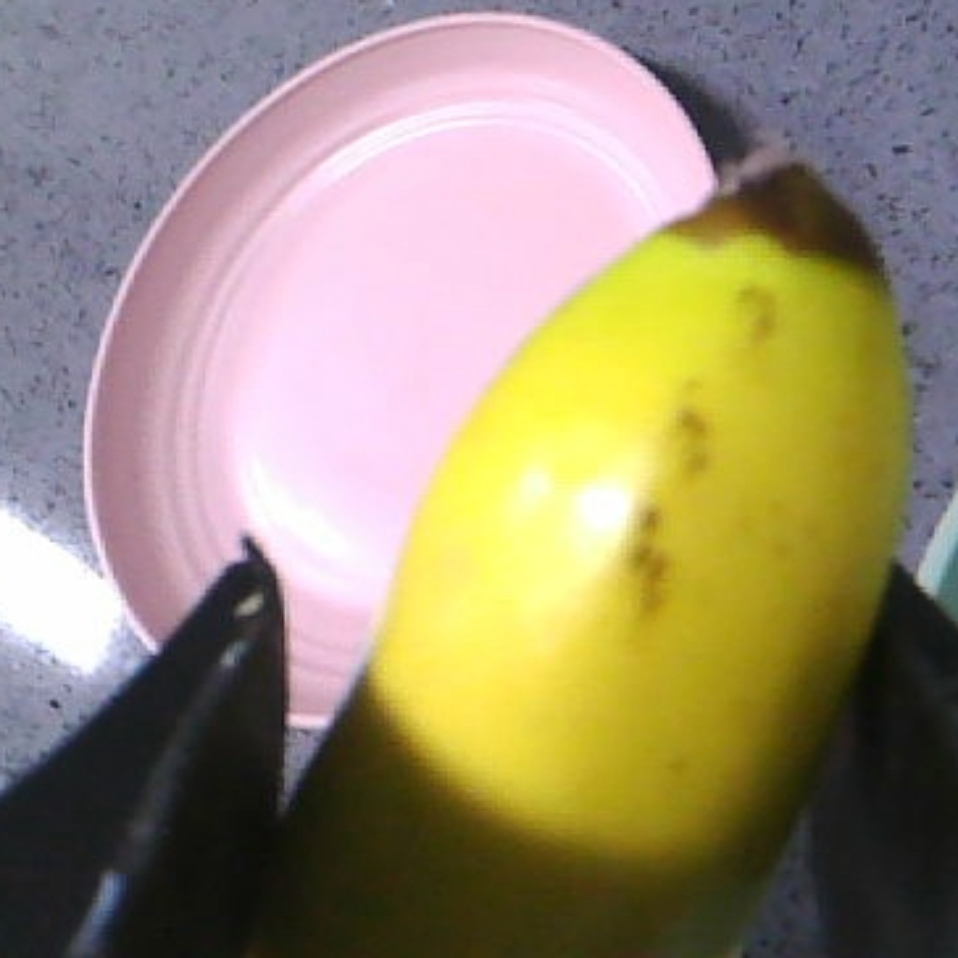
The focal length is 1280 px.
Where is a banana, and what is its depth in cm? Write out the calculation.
Pixel: (561, 761)
Endpoints: (417, 512), (841, 697)
Apparent size = sqrt((841 - 417)^2 + (697 - 512)^2) = 463 px
Real size: about 3.3 cm
Depth = focal length * real size / apparent size = 1280 * 3.3 / 463 = 9.1 cm
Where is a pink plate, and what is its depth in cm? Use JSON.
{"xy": [351, 261], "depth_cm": 38.7}
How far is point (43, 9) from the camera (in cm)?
52.7
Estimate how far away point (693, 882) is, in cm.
8.8
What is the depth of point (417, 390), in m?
0.354
